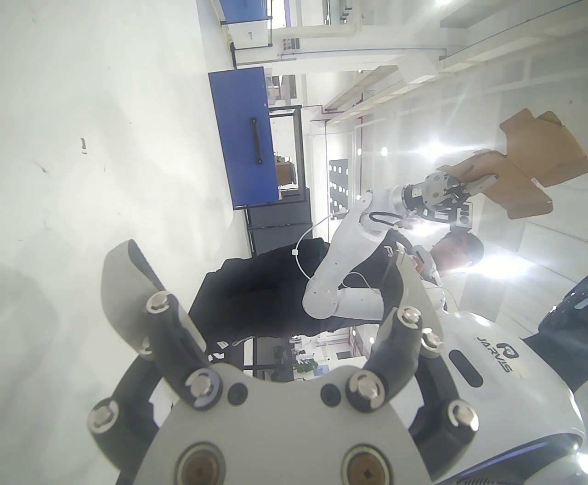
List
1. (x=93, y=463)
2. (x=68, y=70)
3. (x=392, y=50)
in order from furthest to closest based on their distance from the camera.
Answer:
(x=392, y=50), (x=68, y=70), (x=93, y=463)

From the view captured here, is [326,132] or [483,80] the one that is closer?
[483,80]

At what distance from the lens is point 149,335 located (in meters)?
0.068

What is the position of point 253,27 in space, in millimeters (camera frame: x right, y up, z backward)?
(-662, 4451, -4294)

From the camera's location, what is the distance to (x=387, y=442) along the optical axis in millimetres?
50

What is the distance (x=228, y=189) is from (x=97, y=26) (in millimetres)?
488

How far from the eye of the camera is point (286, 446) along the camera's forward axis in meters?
0.050

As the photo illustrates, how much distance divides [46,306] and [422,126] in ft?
22.315

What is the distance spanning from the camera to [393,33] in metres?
4.456

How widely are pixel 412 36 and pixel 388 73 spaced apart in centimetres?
115.5

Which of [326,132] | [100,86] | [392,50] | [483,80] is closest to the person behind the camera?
[100,86]

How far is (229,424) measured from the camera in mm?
53

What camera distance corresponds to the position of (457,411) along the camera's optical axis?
0.200 ft

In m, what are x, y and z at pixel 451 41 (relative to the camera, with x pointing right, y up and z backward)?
(3.513, 4.259, -4.189)

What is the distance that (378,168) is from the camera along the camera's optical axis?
6590 mm

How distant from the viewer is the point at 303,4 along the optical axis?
470.8cm

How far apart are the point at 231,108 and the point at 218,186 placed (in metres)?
0.269

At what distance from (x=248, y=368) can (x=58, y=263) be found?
6.218ft

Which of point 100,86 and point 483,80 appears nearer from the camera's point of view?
point 100,86

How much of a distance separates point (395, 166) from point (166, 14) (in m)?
6.786

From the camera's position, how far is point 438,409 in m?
0.064

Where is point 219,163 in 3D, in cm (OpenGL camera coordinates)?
(-17.6, 21.1, -58.3)
